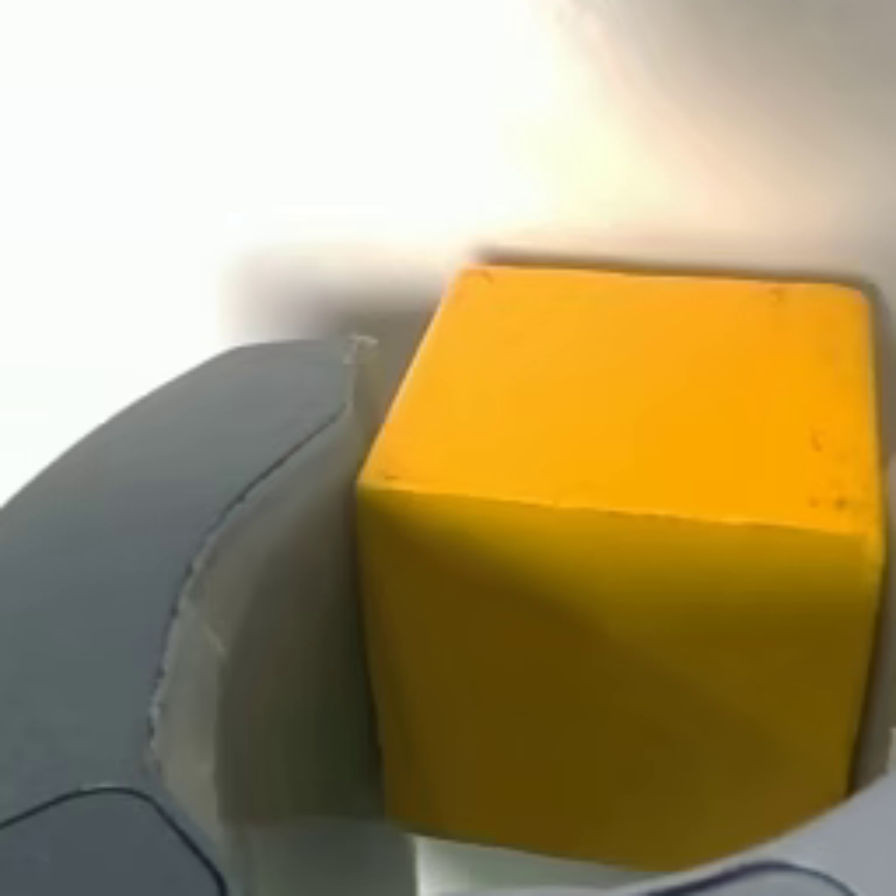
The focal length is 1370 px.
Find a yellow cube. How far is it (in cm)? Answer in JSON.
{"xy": [621, 561], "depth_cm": 10.3}
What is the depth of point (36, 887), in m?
0.071
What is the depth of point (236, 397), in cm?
11.0
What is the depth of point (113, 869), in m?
0.071
